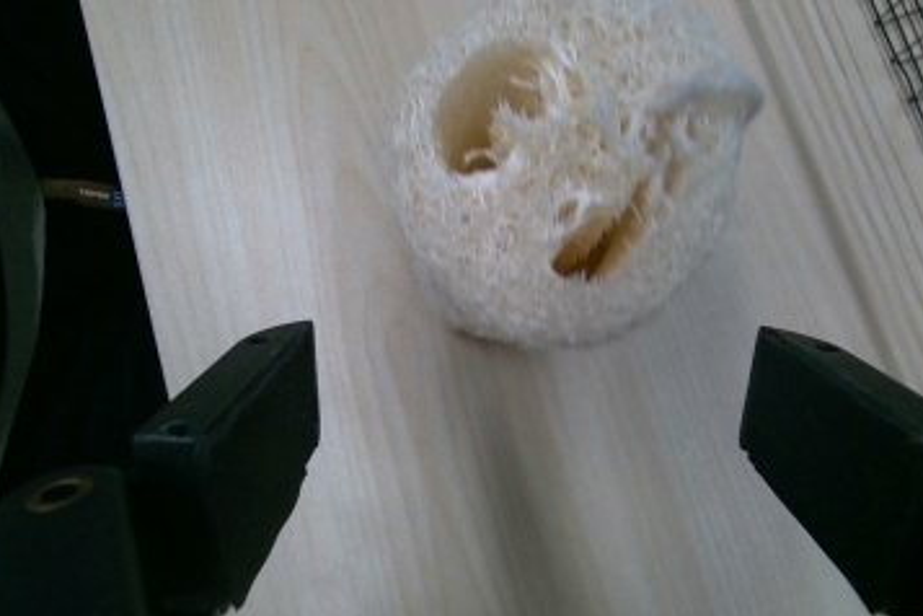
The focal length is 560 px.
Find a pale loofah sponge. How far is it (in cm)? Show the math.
Pixel: (580, 107)
Edges: (399, 173), (732, 173)
Span in pixels = 732 - 399 = 333 px
True span ~ 5.7 cm
Depth = focal length * true span / span in pixels = 560 * 5.7 / 333 = 9.6 cm
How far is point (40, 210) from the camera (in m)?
0.271
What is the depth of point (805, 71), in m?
0.178
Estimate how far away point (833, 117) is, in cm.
17.5
